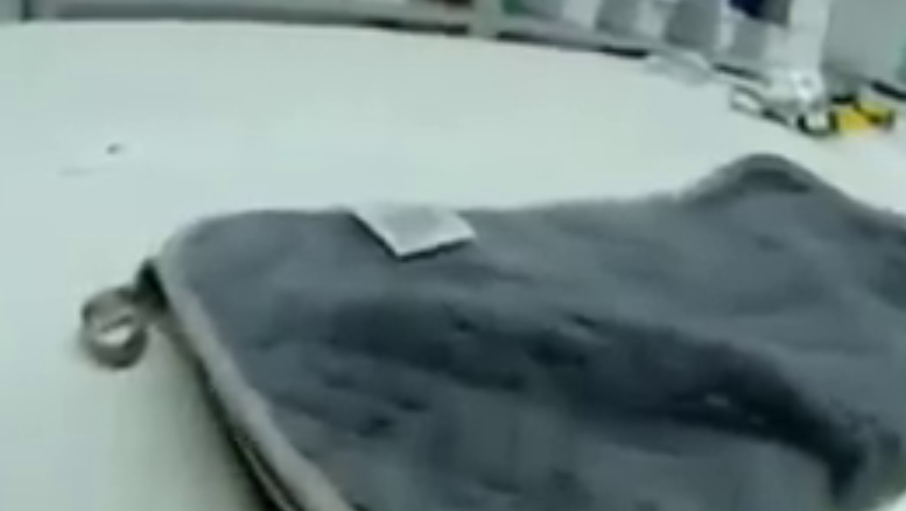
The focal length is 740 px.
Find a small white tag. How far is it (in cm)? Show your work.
Pixel: (418, 232)
Opposite edges: (372, 232), (473, 232)
Apparent size = 473 - 372 = 101 px
Physical size ≈ 3.3 cm
Distance from the camera = focal length · physical size / apparent size = 740 · 3.3 / 101 = 24.2 cm
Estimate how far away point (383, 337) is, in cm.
18.2
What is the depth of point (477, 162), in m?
0.467
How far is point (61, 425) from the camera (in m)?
0.171
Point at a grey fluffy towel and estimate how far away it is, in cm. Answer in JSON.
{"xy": [519, 418], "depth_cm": 16.4}
